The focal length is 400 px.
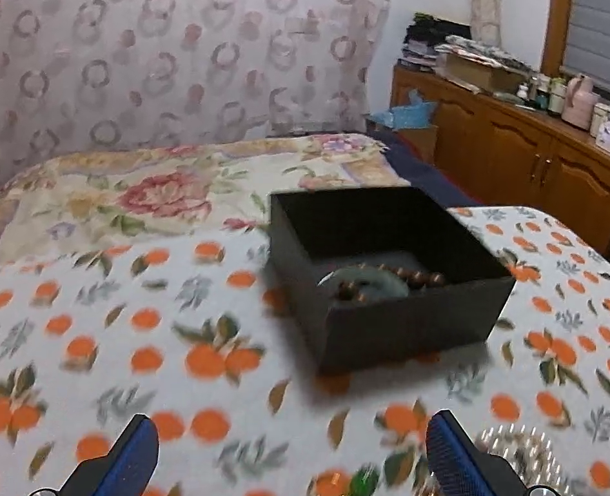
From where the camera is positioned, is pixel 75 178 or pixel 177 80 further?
pixel 177 80

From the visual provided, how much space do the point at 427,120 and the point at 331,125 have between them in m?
0.55

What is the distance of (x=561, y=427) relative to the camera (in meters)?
0.19

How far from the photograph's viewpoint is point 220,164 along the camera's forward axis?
122.2 centimetres

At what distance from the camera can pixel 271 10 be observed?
1.77 metres

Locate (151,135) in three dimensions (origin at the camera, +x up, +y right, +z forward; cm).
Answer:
(60.4, -78.2, 189.7)

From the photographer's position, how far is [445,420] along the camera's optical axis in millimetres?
100

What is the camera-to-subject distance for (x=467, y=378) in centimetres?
22.4

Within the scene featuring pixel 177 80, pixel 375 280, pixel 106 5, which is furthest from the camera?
pixel 177 80

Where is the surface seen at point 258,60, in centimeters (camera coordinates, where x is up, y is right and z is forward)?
(98.5, -22.8, 189.4)

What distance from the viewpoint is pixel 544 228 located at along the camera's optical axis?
42.2 cm

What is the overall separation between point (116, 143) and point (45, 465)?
1997 millimetres

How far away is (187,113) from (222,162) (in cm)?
87.5

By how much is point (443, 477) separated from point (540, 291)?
0.28m

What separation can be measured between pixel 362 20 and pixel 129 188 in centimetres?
157.4

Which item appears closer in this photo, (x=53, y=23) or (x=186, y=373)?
(x=186, y=373)

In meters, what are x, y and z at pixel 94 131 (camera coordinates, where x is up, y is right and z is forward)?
(0.632, -1.048, 1.757)

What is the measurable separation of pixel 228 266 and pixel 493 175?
1.62m

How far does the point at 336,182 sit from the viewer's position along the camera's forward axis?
115.9 centimetres

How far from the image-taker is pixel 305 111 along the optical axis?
211.2 cm

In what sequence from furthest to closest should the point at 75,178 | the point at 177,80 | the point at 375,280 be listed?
1. the point at 177,80
2. the point at 75,178
3. the point at 375,280

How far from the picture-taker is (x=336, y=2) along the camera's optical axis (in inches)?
71.44

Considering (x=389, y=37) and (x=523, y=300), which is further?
(x=389, y=37)
